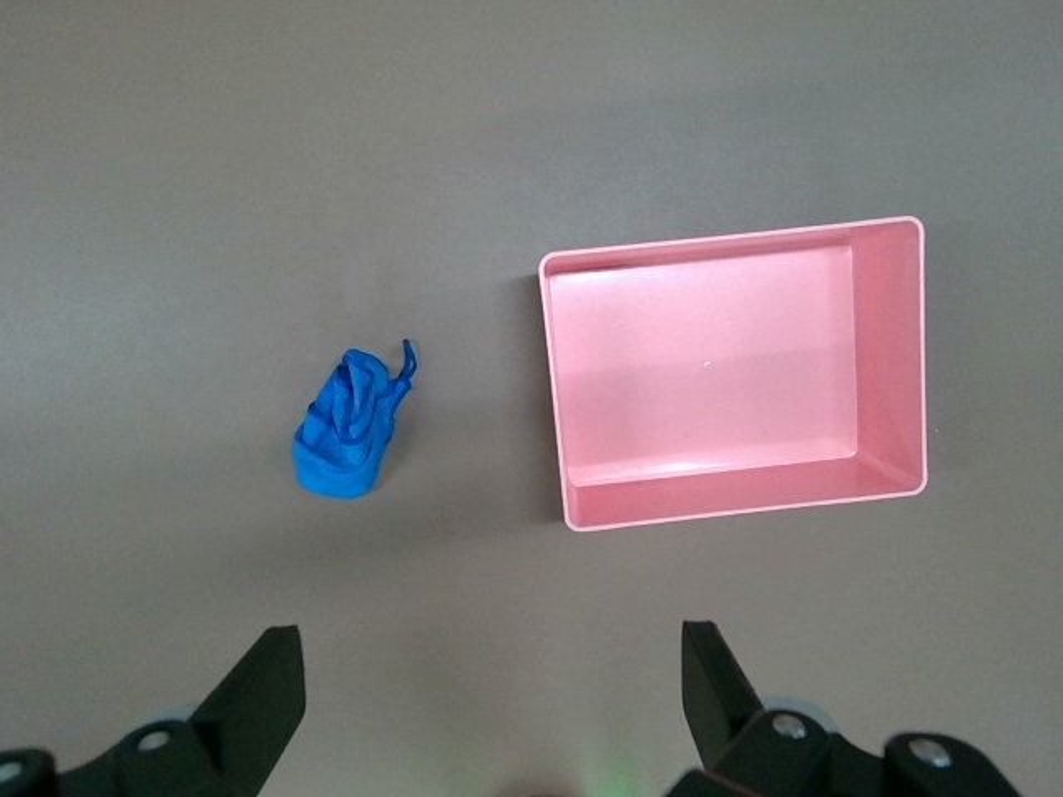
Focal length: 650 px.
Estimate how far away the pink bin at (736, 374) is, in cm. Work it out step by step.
Actual size ≈ 33.2 cm
Edge pixels: (553, 393), (921, 356)
Size in the image = √((921 - 553)² + (393 - 356)²) = 370 px
Depth = focal length · actual size / size in the image = 650 · 33.2 / 370 = 58.3 cm
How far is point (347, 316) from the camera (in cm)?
63.2
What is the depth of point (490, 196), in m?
0.615
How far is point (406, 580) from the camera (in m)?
0.675
